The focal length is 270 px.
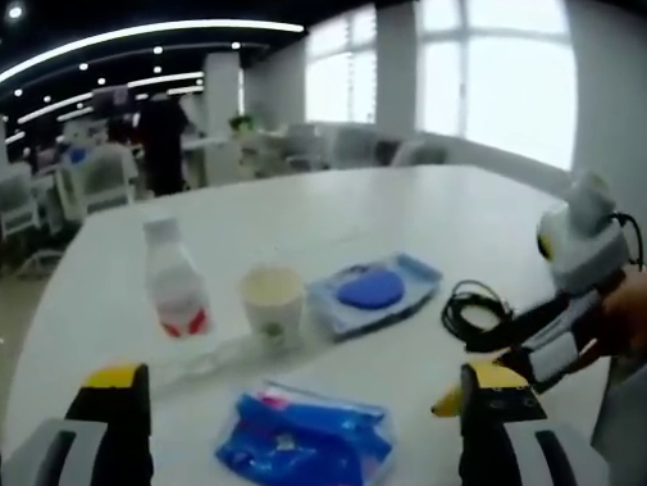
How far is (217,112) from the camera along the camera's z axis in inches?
184.44

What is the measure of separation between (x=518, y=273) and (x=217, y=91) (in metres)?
5.700

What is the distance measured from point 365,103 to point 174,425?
3.662m

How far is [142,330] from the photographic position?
290mm

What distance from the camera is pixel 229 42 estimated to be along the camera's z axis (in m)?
3.855

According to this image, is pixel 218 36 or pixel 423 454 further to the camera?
pixel 218 36

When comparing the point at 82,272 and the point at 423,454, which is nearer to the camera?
the point at 423,454

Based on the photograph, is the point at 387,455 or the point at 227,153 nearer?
the point at 387,455

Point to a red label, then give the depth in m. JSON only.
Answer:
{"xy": [185, 323], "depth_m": 0.211}

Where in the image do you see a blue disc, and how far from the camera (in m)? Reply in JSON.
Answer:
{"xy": [376, 291], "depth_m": 0.382}

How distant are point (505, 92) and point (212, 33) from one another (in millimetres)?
4695

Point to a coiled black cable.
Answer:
[478, 313]

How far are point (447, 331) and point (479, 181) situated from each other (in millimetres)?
1280

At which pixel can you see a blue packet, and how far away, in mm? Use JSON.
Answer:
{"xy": [305, 445], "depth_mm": 172}

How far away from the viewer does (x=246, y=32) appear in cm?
383.9

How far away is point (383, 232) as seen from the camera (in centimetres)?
60.2

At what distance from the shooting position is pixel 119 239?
1.748 feet

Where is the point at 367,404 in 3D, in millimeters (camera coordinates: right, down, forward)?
(45, 154, 226)

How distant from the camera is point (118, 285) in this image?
37.0 cm

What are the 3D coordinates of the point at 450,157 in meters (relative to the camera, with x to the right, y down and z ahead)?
(1.282, -0.861, 2.431)

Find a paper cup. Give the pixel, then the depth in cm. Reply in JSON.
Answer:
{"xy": [273, 304], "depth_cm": 24.9}

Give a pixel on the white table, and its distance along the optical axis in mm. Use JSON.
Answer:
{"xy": [395, 375], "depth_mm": 263}

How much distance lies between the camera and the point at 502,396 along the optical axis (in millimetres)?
69
